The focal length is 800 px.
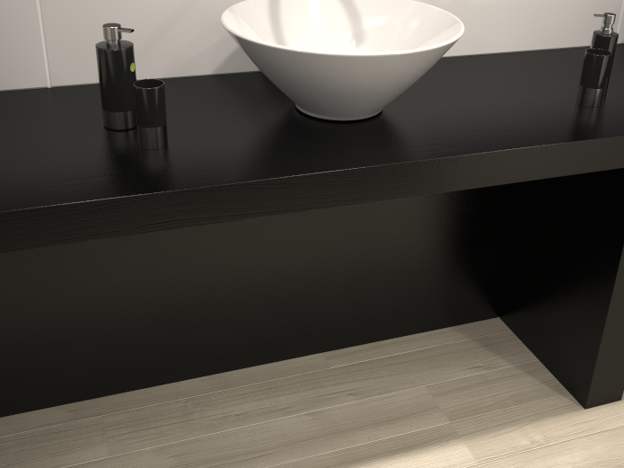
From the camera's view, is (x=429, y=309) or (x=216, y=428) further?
(x=429, y=309)

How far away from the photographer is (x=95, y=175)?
5.09 ft

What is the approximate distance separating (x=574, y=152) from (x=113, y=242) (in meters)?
1.15

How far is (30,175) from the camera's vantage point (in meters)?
1.55

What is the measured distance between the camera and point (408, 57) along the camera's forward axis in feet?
5.31

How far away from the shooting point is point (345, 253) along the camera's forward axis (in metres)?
2.30

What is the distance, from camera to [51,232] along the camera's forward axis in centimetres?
146

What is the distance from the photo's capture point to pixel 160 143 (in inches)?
65.7

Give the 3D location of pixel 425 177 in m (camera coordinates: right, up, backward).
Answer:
(0.24, 0.12, -1.68)

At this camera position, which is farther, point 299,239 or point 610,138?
point 299,239

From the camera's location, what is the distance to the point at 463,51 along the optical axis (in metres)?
2.33

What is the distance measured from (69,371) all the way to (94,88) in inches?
30.2

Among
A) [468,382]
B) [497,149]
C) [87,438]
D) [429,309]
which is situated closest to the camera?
[497,149]

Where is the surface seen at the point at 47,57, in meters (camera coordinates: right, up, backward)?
(-0.65, 0.43, -1.96)

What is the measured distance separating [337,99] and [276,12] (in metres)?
0.40

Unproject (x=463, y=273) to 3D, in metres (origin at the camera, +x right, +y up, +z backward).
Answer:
(0.48, -0.12, -2.49)

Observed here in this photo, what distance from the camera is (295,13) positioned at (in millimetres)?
2021

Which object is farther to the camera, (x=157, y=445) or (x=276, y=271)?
(x=276, y=271)

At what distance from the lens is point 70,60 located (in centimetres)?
197

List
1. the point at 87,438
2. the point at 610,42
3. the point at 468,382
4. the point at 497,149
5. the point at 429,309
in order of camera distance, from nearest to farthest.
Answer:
the point at 497,149
the point at 610,42
the point at 87,438
the point at 468,382
the point at 429,309

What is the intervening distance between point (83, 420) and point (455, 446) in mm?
1000

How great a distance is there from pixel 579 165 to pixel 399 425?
86 cm

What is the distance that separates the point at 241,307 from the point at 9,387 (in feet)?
2.12
